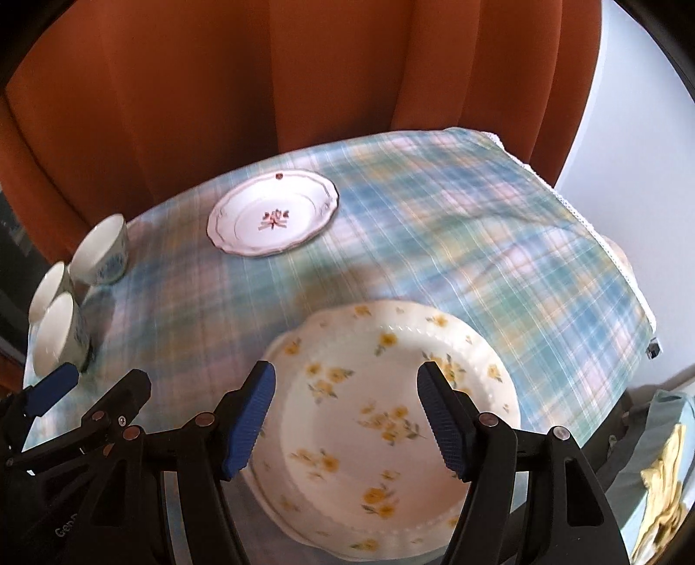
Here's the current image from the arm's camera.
Prompt: Looking at this photo, what's the depth of the yellow-flowered plate seen at (391, 417)?
A) 19.8 centimeters B) 67.1 centimeters C) 36.4 centimeters
Response: A

Prompt: How far is it from the yellow-flowered plate seen at (391, 417) over to pixel (272, 308)?
A) 31.8 centimeters B) 15.9 centimeters
Response: B

Prompt: Depth reading at pixel (341, 168)?
A) 41.3 centimeters B) 59.0 centimeters
Response: A

Prompt: How far away does pixel (178, 327) sit from the point where this was shot?
A) 196.4 centimeters B) 51.2 centimeters C) 100.3 centimeters D) 26.1 centimeters
Response: D

Prompt: Between pixel (521, 311) and pixel (365, 527), what's closest to the camera?
A) pixel (521, 311) B) pixel (365, 527)
Response: B

Prompt: How far is pixel (365, 527) located from pixel (241, 342)?
A) 10.0 centimeters B) 39.9 centimeters C) 20.0 centimeters
Response: C

Prompt: What distance separates pixel (359, 364) from the camera?
A) 10.3 centimeters B) 21.4 centimeters C) 44.3 centimeters D) 91.9 centimeters
Response: B

Prompt: What depth does the camera see pixel (272, 308) at?
A) 27.1 centimeters B) 13.1 centimeters
Response: A

